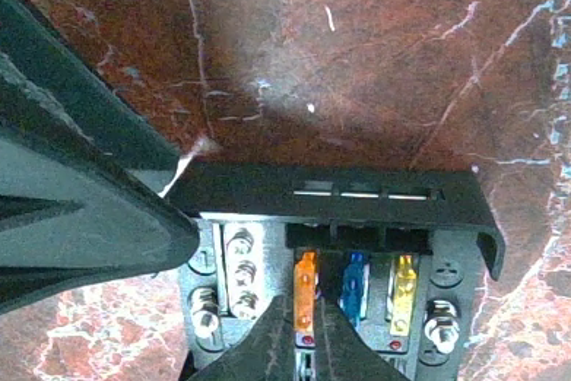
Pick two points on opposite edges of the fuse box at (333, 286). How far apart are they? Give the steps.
Real size ~ 8.0 cm
Endpoints: (180, 282), (475, 291)
Size in the image = sqrt((475 - 180)**2 + (291 - 282)**2) = 295 px
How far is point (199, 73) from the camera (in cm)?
15.2
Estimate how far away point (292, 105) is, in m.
0.154
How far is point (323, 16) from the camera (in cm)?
14.2
